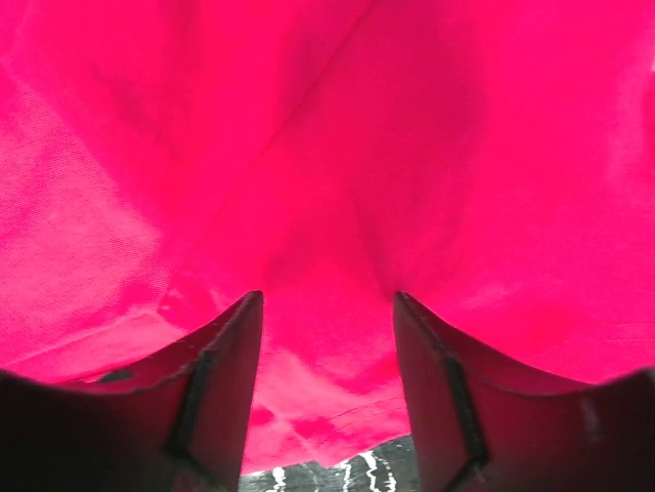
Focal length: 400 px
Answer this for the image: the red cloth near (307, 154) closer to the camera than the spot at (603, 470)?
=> No
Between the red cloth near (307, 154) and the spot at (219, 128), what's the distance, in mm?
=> 29 millimetres
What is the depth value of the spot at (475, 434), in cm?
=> 6.8 centimetres
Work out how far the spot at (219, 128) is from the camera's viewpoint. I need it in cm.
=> 12.9 centimetres
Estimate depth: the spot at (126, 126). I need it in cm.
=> 13.1 centimetres
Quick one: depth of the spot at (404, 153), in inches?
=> 5.1 inches
